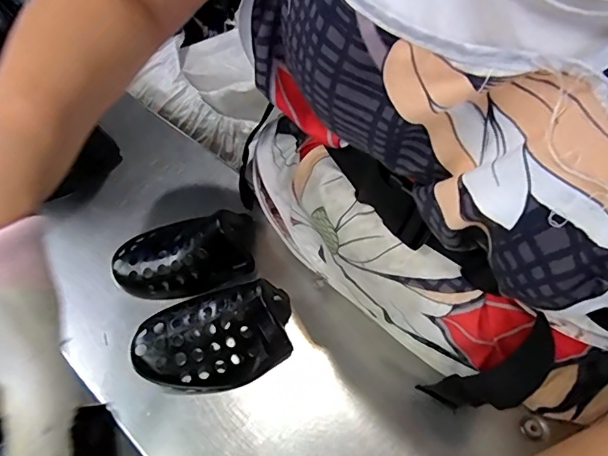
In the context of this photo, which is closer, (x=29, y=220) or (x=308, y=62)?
(x=29, y=220)

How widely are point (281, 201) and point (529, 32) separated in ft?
0.833

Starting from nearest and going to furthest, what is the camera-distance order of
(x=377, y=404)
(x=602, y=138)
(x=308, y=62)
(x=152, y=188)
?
(x=602, y=138) → (x=308, y=62) → (x=377, y=404) → (x=152, y=188)

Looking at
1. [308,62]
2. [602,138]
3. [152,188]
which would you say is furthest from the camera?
[152,188]

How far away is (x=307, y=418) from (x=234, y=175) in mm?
249

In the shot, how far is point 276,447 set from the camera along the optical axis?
0.352 metres

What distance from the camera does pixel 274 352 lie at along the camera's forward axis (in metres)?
0.374

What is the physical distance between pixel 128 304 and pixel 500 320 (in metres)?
0.310

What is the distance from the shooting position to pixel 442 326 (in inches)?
11.84

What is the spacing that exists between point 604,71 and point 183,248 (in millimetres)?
331

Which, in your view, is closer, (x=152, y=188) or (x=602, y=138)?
(x=602, y=138)

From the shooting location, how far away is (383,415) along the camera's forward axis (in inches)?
14.00

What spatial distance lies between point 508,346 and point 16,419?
0.839 ft

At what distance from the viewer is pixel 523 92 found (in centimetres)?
18.0

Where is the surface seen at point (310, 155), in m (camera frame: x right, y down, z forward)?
(0.005, -0.053, 0.344)

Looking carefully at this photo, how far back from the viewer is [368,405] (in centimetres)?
36.2

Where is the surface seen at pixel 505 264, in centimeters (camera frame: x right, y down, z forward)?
(8.4, 1.5, 19.9)

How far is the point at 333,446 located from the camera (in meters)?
0.348

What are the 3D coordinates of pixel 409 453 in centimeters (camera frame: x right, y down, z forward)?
(7.5, 15.9, 33.4)

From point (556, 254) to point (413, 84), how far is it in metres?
0.089

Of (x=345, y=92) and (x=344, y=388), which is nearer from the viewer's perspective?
(x=345, y=92)

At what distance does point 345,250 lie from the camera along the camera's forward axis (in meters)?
0.323

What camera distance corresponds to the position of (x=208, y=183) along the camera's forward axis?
490 mm
